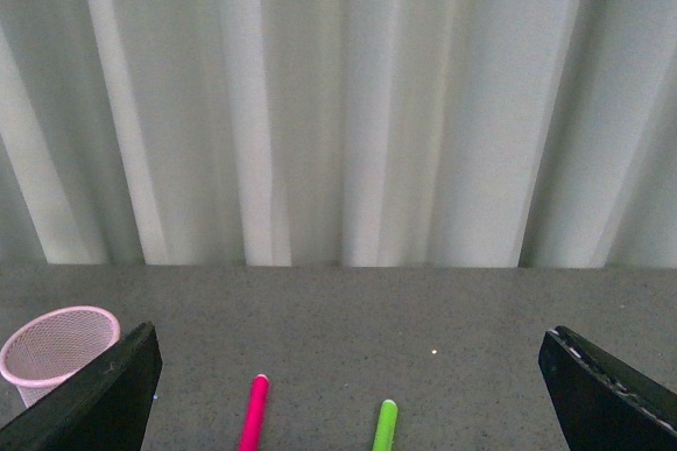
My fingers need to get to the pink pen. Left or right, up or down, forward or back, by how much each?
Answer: 2.3 inches left, 11.0 inches down and 7.5 inches forward
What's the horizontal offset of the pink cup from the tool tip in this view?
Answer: 9.1 inches left
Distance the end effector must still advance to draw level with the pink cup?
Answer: 9.2 inches
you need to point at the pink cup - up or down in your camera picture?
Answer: down
